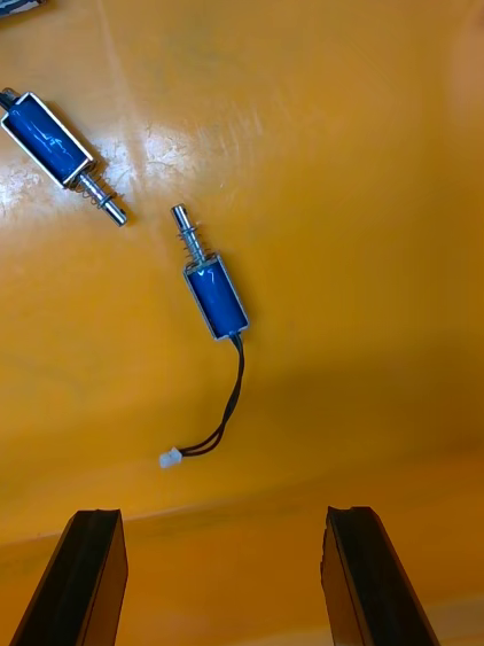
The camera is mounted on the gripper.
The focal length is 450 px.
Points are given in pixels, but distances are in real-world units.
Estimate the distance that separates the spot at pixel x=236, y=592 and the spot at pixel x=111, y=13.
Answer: around 21.0 centimetres
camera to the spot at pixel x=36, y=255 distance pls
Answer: around 17.1 centimetres
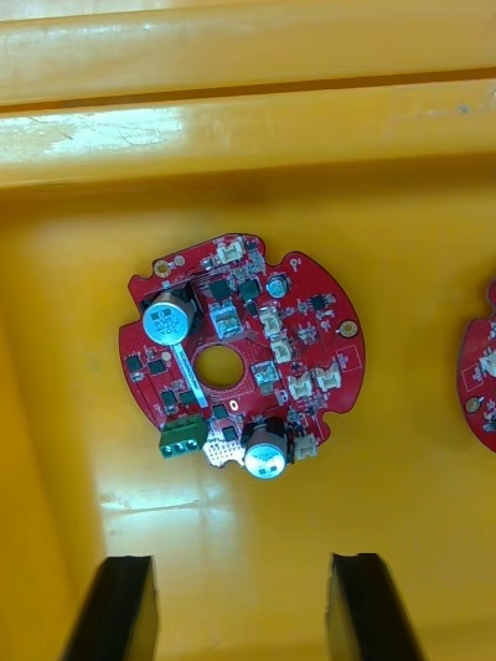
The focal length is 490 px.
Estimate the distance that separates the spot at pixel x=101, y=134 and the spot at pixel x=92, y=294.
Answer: around 8.4 centimetres
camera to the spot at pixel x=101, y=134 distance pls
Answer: around 10.5 centimetres
